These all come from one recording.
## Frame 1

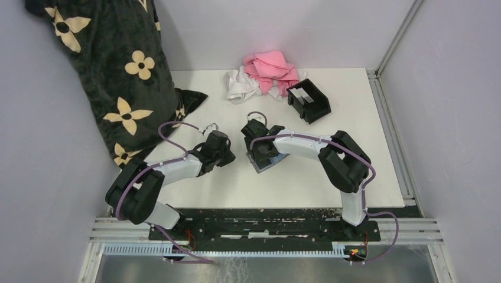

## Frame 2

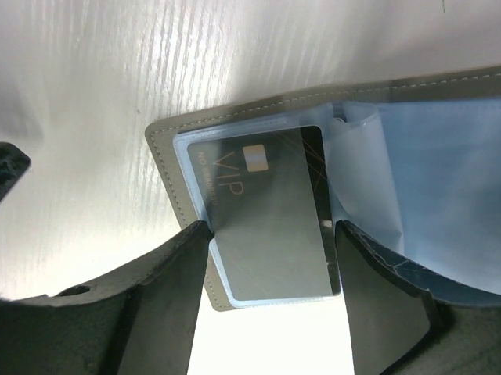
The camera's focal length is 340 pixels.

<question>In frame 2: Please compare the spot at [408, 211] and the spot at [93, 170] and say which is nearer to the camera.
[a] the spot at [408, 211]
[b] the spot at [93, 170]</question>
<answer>a</answer>
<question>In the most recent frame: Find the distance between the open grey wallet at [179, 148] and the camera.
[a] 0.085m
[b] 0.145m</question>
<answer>b</answer>
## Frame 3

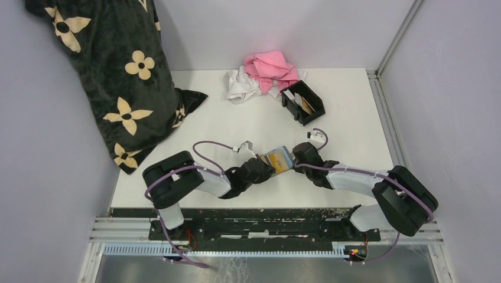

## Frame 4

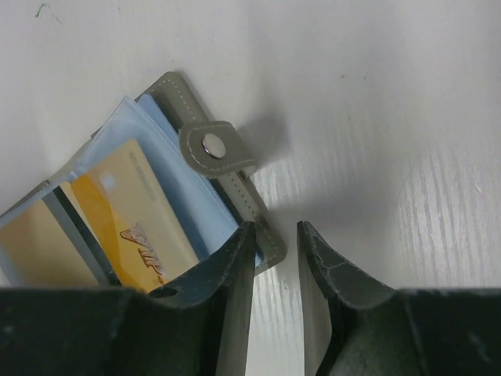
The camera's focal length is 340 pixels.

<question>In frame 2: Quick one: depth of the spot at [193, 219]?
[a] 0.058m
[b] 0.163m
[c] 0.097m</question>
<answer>b</answer>
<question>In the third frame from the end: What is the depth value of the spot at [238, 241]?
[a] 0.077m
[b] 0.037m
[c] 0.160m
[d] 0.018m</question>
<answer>c</answer>
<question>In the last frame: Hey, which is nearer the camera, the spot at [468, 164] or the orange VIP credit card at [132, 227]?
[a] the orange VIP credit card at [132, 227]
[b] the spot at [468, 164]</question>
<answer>b</answer>
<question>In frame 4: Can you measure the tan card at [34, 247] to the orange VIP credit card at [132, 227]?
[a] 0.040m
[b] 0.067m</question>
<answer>b</answer>
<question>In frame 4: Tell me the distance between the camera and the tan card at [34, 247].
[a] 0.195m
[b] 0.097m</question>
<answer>a</answer>
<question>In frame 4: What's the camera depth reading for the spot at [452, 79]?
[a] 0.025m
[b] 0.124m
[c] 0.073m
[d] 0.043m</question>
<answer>b</answer>
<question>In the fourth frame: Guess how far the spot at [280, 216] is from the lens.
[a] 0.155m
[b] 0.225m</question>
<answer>a</answer>
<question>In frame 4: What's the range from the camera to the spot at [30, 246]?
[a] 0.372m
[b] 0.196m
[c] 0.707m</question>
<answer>b</answer>
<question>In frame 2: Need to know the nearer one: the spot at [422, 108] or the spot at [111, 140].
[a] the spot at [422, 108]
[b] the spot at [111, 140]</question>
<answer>a</answer>
